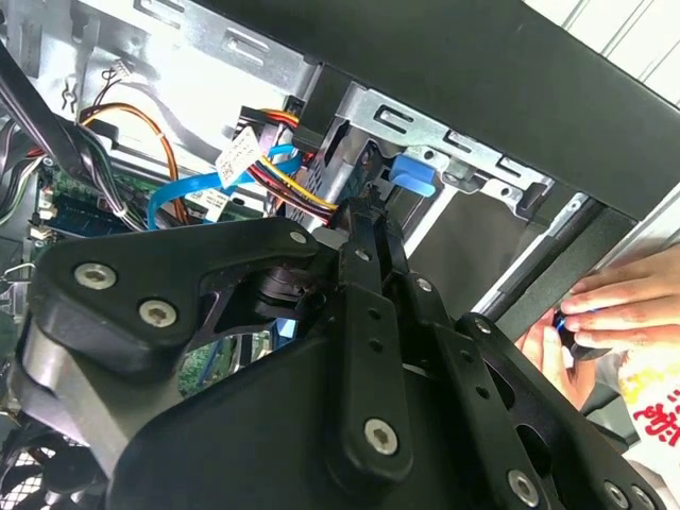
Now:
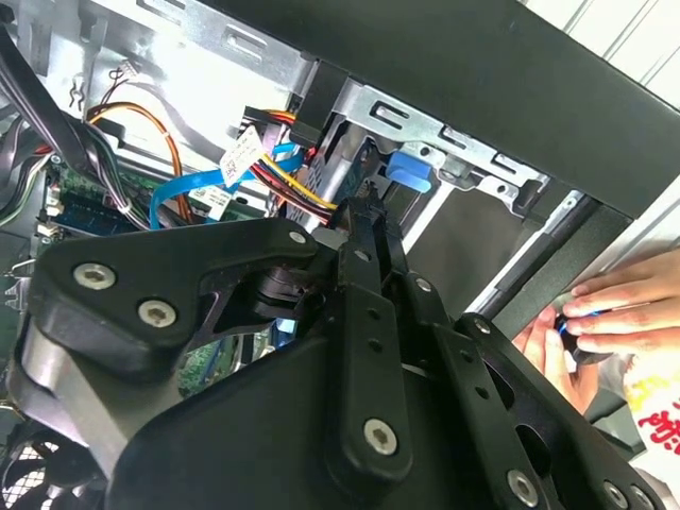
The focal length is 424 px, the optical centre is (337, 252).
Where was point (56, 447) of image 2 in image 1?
[53, 453]
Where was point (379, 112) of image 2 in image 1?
[383, 116]
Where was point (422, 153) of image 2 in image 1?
[426, 157]
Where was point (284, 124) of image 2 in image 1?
[281, 125]
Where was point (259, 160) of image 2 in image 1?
[256, 162]
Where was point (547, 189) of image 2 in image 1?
[551, 192]
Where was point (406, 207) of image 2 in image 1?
[409, 211]
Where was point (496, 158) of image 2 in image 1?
[501, 162]
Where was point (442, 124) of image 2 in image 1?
[447, 128]
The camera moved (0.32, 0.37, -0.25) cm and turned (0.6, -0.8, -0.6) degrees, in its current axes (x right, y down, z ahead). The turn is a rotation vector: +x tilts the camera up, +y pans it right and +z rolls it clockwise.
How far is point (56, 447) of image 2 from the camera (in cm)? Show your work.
Match in image 1: (53, 453)
Lens distortion: small
With the camera's turn undone = (53, 453) rotated by (-0.6, 0.8, 0.6) degrees = (58, 454)
Shift in y = 454 − 447 = 7 px, too small to triangulate
Depth by eye ≈ 34.4 cm
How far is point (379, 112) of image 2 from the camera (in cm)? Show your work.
Match in image 1: (383, 116)
Lens distortion: small
With the camera's turn undone = (383, 116) rotated by (-0.6, 0.8, 0.6) degrees = (390, 121)
Shift in x = 390 − 379 = 11 px
Pixels from centre = 390 − 337 = 53 px
Depth = (focal length × move right − pixels from centre × move ahead) / shift = (424 × 0.32 − 53 × (-0.25)) / 11 = (135.68 − (-13.25)) / 11 = 148.93 / 11 = 13.5 cm
